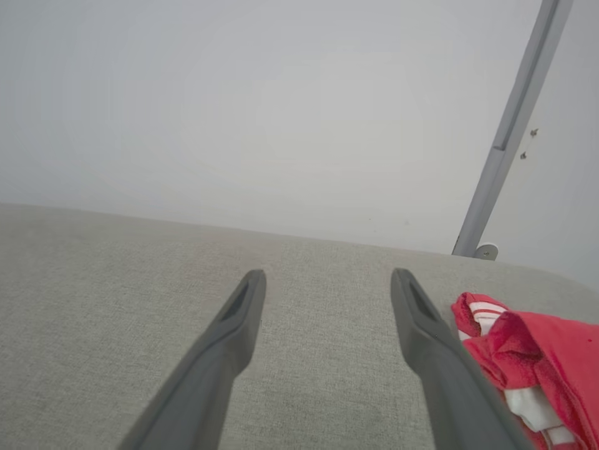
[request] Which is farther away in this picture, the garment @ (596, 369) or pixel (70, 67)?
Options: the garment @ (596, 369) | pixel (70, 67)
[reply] pixel (70, 67)
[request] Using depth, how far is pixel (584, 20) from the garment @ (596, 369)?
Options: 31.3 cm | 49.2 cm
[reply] 49.2 cm
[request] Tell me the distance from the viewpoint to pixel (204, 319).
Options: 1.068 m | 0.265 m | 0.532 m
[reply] 0.265 m
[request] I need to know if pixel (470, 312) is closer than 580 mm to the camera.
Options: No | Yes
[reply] Yes
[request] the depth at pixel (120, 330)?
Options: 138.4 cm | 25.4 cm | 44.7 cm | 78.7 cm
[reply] 25.4 cm
